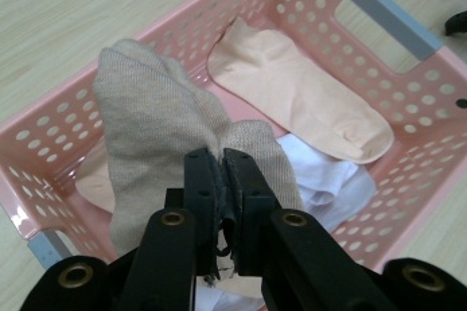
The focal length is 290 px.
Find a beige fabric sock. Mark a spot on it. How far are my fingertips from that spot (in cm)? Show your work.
Where the fingertips would meet: pixel (216, 178), depth ≈ 11.4 cm
Beige fabric sock: pixel (257, 65), depth ≈ 28.6 cm
Forward = object depth - fingertip depth = 28.6 - 11.4 = 17.2 cm
Right of the fingertips ≈ 5.6 cm
Down from the fingertips ≈ -10.0 cm
Straight-line distance = √(forward² + right² + down²) = √(17.2² + 5.6² + (-10.0)²) = 20.7 cm
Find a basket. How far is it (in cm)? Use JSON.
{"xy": [32, 150], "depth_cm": 20.3}
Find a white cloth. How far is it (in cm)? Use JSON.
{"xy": [337, 185], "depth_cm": 22.2}
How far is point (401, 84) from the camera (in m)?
0.246
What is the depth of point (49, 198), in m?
0.202
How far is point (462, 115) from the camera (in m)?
0.224
